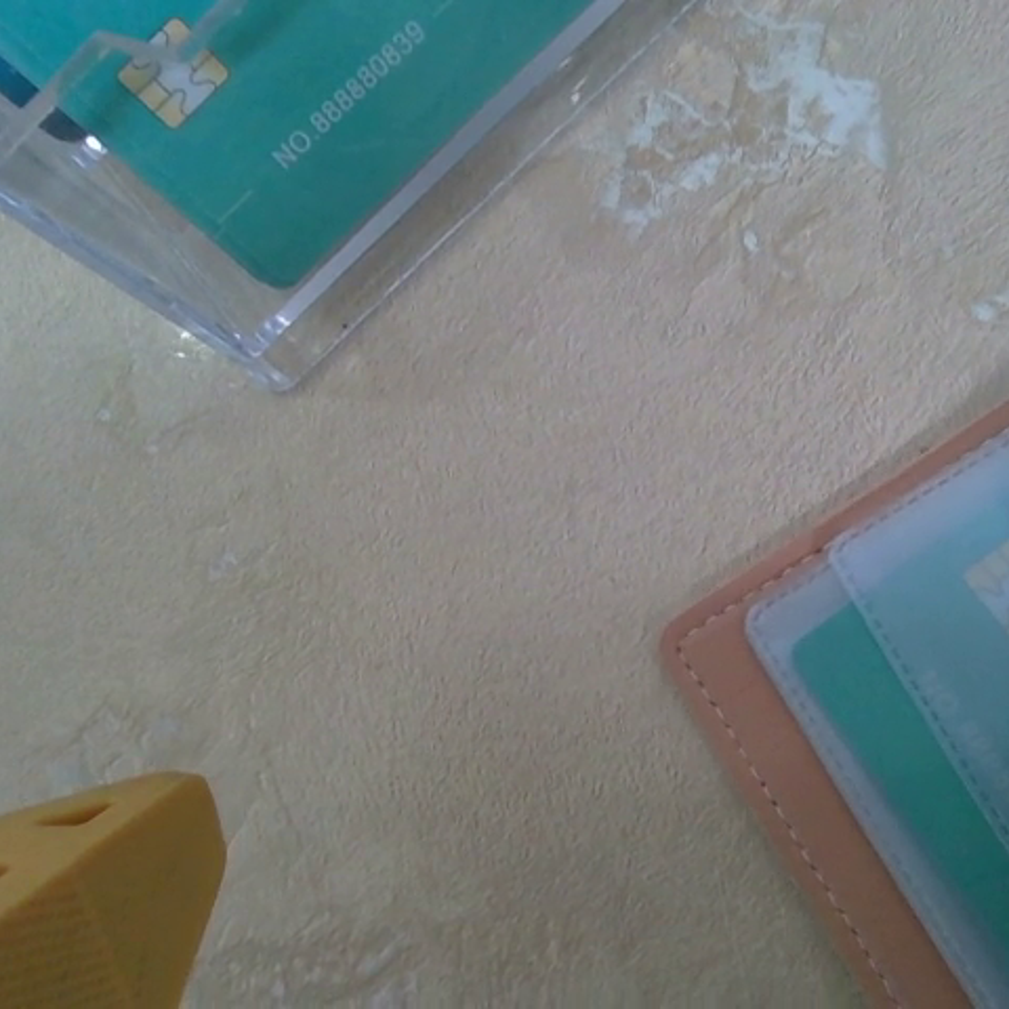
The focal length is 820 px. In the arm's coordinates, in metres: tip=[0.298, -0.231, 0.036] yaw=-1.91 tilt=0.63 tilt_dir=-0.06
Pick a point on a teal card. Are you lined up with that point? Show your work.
Teal card: pixel (312, 106)
Spot straight below the gripper: (644, 768)
Error right in the image ~ -0.042 m
Error up in the image ~ 0.089 m
Image right, in the arm's axes = (cos(yaw), sin(yaw)) = (cos(-1.91), sin(-1.91)) = (-0.333, -0.943)
Image up, in the arm's axes = (-sin(yaw), cos(yaw)) = (0.943, -0.333)
Move = error right * image right + error up * image up = -0.042 * (-0.333, -0.943) + 0.089 * (0.943, -0.333) = (0.098, 0.010) m
Goal = tip + move = (0.298, -0.231) + (0.098, 0.010) = (0.396, -0.221) m
Distance to move = sqrt(0.098**2 + 0.010**2) = 0.099 m
Lined up (within 0.02 m)? 0.099 >= 0.02, so no
